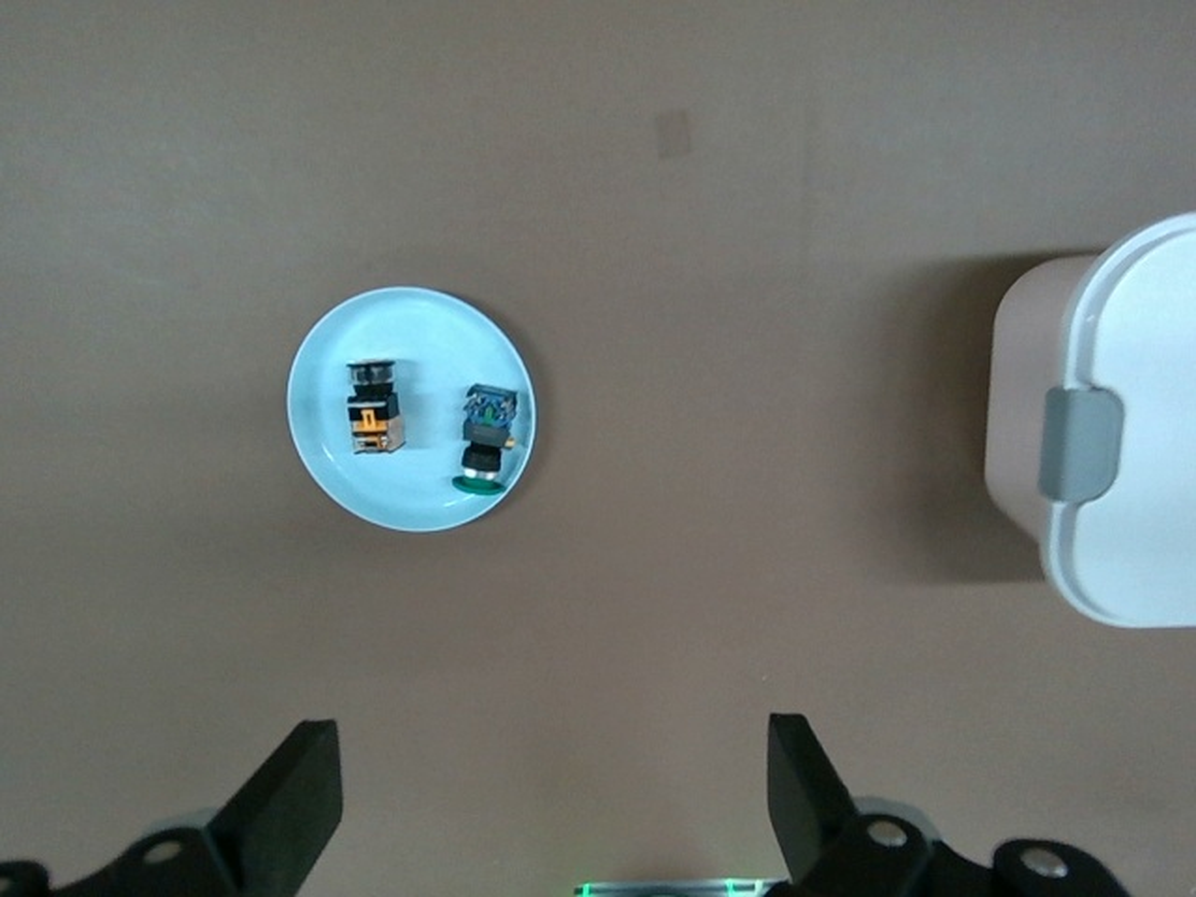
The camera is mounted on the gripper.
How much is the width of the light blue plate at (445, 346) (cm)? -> About 18.5 cm, judging by the image.
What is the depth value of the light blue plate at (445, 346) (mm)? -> Roughly 539 mm from the viewpoint.
